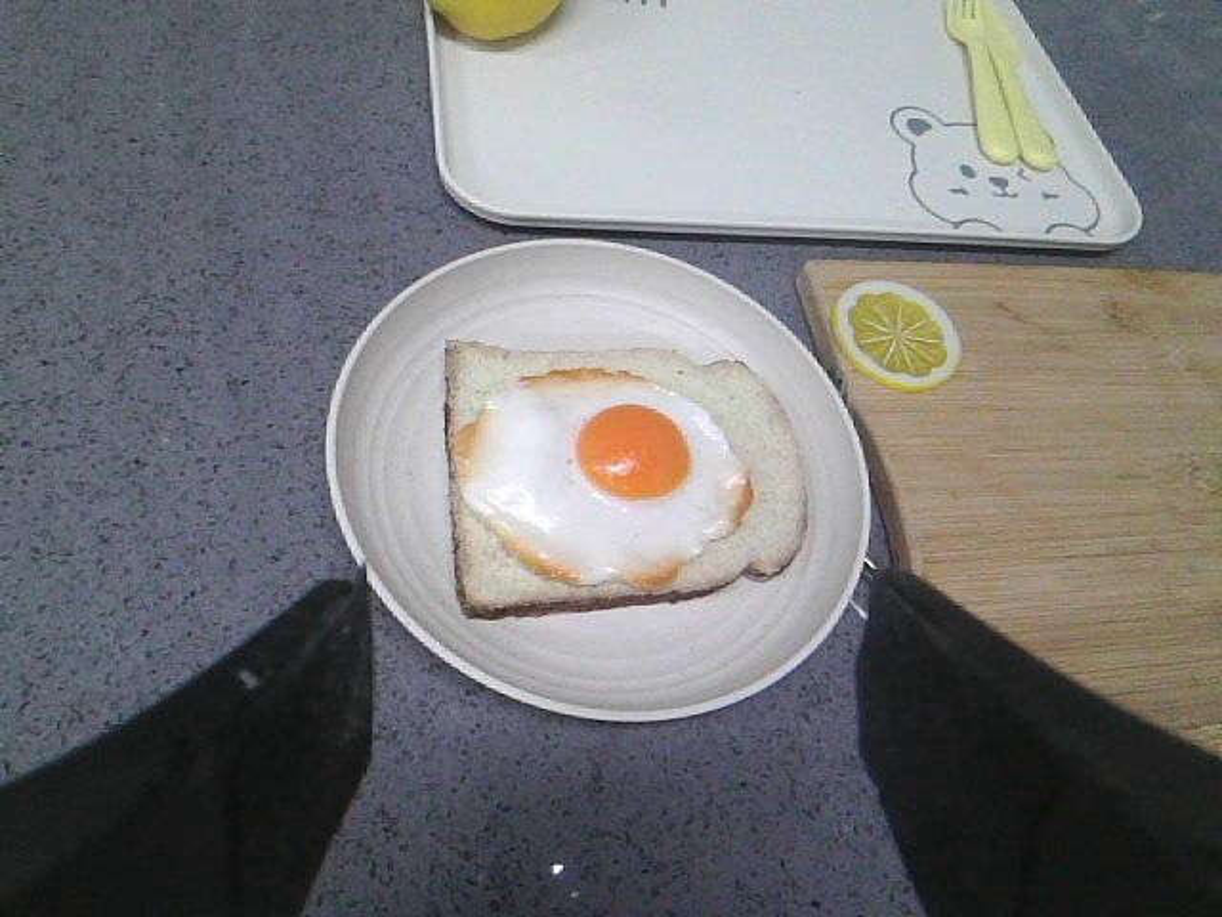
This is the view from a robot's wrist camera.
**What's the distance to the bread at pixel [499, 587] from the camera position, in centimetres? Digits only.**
30.7

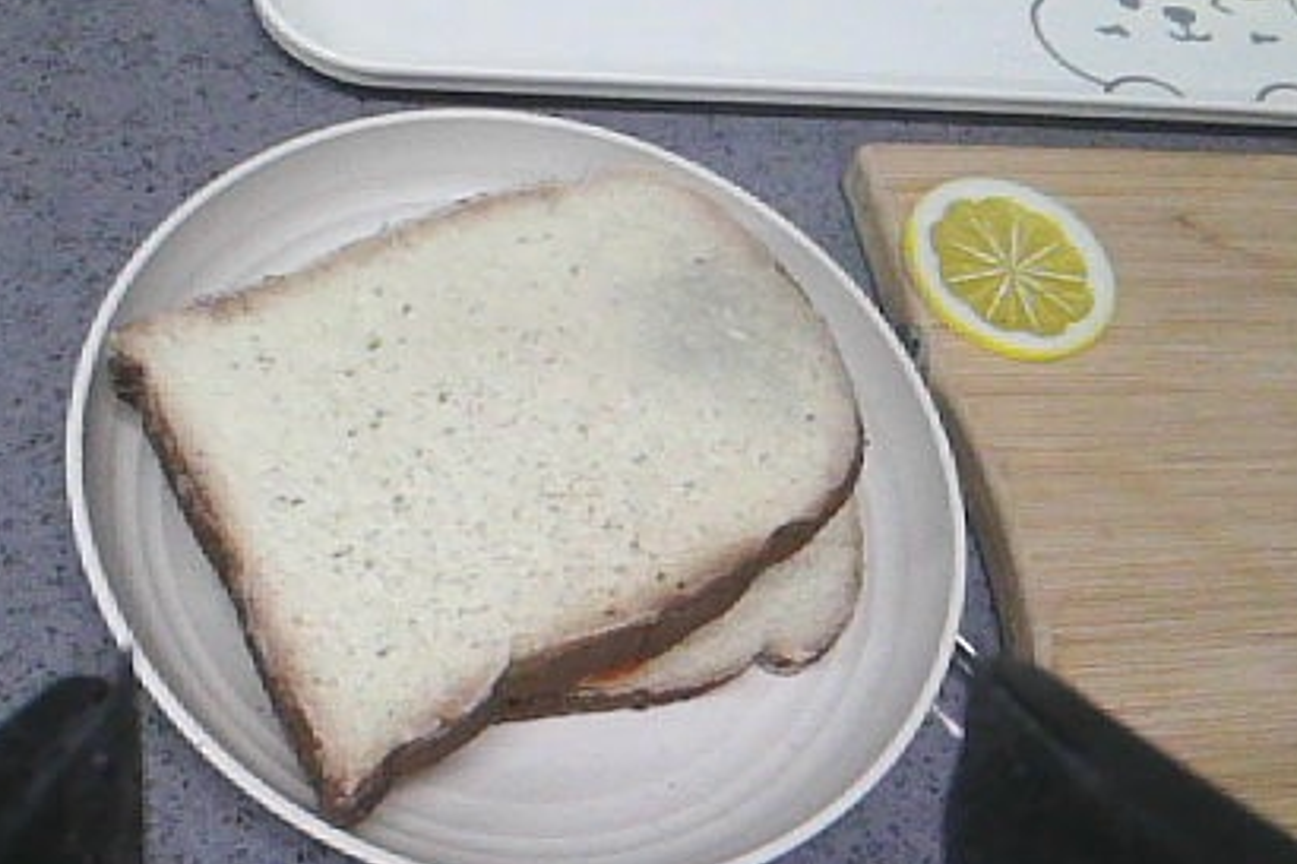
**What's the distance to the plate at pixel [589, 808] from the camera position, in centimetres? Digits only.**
31.9

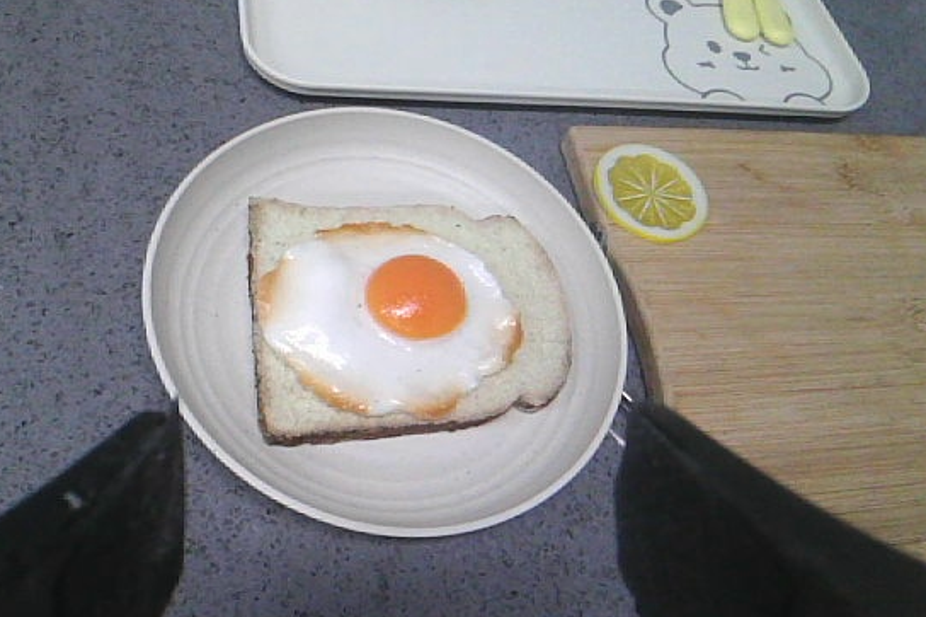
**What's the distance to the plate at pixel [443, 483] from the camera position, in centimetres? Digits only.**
31.8

